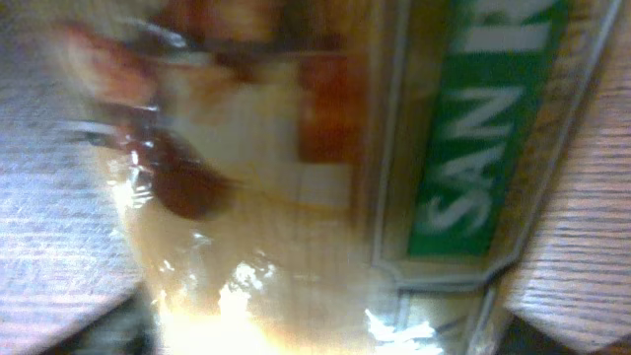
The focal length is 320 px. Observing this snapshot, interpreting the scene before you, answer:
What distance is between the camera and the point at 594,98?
65 millimetres

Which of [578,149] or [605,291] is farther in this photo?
[605,291]

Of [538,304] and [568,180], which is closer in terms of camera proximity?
[568,180]

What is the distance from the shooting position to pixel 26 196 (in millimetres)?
87

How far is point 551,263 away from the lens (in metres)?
0.088

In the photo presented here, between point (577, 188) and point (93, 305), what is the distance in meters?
0.149

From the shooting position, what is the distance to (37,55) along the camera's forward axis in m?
0.068

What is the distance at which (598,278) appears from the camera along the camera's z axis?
9.0cm

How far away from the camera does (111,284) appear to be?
0.338ft

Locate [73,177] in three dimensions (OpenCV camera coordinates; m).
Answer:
(-0.063, 0.000, 0.083)

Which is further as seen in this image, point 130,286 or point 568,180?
point 130,286

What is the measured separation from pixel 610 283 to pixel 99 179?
144 millimetres

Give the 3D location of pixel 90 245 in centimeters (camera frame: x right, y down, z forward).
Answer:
(-6.7, 2.0, 9.5)

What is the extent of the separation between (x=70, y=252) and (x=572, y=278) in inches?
5.86

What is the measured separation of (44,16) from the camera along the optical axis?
0.064m

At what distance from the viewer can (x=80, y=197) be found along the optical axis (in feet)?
0.283

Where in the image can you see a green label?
(476, 143)
